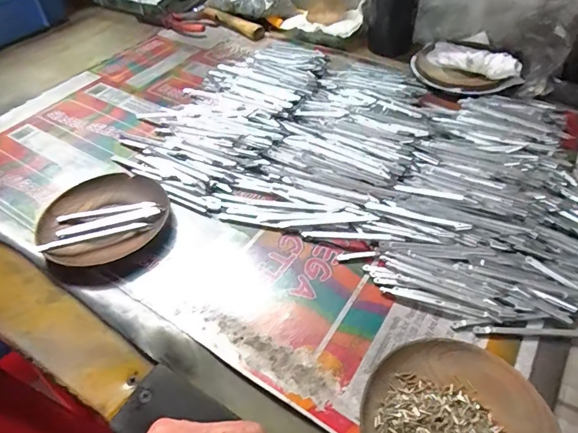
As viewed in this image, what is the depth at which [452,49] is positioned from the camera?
54.4cm

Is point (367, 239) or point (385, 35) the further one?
point (385, 35)

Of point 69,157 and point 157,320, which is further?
point 69,157

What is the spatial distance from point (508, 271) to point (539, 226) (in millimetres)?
55

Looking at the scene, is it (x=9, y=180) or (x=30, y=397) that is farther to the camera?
(x=30, y=397)

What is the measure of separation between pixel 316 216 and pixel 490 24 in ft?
1.262

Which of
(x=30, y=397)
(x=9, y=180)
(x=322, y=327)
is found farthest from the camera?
(x=30, y=397)

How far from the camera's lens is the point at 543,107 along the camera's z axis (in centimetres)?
48.4

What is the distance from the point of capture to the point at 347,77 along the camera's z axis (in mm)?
525

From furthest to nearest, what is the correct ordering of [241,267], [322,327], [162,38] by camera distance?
[162,38]
[241,267]
[322,327]

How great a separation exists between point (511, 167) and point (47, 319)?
410 mm

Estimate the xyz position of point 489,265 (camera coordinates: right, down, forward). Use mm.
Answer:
(160, 39, 331)

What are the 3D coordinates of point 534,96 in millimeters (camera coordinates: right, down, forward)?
(299, -146, 505)

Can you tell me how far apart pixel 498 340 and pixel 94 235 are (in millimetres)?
343

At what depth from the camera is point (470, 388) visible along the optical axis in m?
0.276

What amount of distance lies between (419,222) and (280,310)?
143 mm

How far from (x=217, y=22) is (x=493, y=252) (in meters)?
0.552

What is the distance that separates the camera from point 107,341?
312 mm

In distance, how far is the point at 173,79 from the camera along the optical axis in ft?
1.876

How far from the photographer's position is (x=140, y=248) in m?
0.360

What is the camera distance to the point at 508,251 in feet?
1.105

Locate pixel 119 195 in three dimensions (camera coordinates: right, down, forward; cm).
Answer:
(-16.7, -2.1, 40.8)

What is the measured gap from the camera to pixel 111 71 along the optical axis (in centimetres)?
58.6
